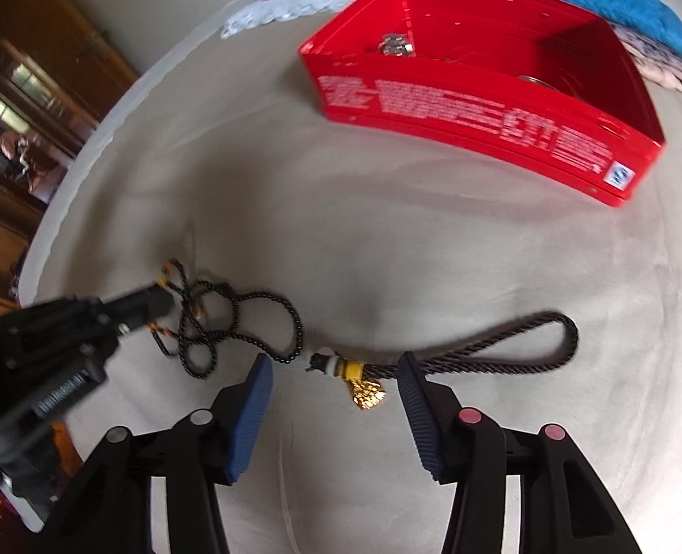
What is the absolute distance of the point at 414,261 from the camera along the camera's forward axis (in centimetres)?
16.3

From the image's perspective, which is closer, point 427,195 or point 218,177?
point 427,195

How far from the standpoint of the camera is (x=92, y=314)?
0.389ft

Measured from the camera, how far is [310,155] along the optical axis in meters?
0.210

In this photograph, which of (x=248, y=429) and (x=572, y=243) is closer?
(x=248, y=429)

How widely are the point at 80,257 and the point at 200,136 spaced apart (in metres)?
0.215

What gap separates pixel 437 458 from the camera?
0.063m

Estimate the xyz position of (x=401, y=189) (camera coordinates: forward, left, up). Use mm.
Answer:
(180, -38, 54)

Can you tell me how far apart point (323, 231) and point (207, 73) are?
358 millimetres

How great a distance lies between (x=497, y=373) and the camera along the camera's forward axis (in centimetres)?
13.1

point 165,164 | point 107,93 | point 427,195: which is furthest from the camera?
point 107,93

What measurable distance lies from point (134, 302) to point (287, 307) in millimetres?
90

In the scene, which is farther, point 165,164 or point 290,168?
point 165,164

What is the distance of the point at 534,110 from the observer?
0.122 m

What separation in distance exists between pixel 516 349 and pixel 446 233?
75 mm

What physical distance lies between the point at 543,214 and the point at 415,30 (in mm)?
270

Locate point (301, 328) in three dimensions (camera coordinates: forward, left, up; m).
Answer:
(0.164, 0.022, -0.029)

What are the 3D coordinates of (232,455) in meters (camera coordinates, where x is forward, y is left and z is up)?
(0.064, 0.028, -0.046)

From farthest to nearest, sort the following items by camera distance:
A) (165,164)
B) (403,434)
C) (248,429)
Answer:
(165,164) → (403,434) → (248,429)

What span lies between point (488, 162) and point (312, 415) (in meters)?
0.188

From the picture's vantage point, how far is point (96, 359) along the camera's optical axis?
0.313 feet

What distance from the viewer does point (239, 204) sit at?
21.2 centimetres

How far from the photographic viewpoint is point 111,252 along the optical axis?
0.247 meters
